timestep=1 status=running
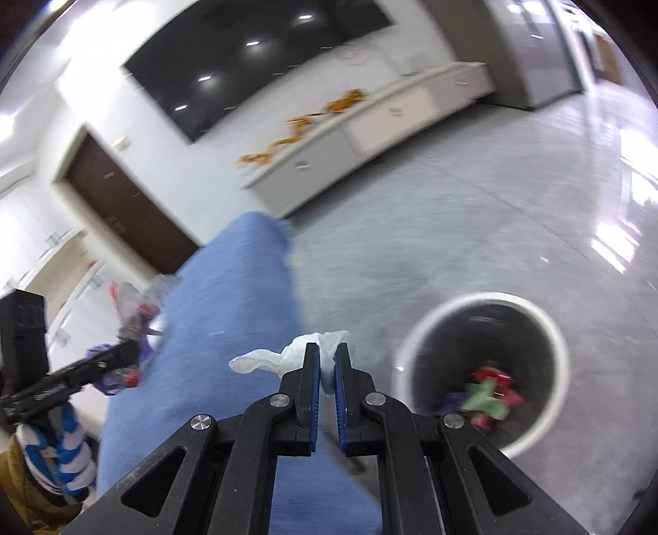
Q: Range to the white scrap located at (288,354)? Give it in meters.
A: 0.130 m
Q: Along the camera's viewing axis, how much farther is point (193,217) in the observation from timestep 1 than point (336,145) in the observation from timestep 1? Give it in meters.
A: 0.353 m
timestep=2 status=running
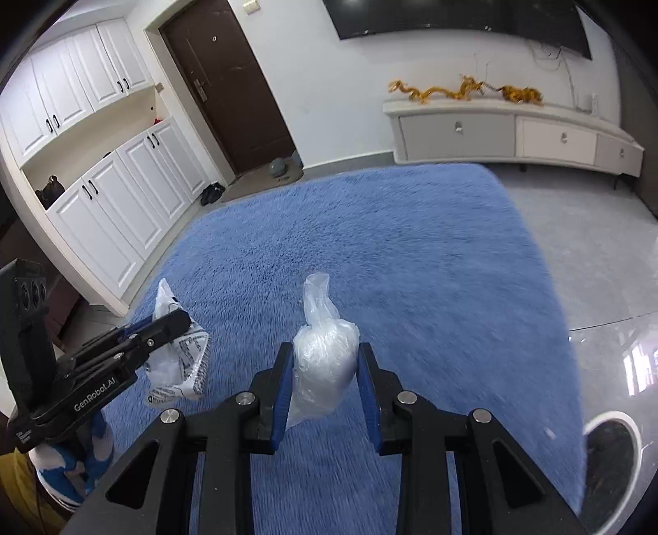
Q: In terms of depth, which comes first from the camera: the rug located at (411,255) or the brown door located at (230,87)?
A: the rug
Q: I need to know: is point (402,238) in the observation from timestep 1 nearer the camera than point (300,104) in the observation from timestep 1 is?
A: yep
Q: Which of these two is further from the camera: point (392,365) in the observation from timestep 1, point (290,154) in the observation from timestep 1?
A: point (290,154) in the observation from timestep 1
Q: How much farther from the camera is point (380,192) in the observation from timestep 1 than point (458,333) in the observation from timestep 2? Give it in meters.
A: 1.033 m
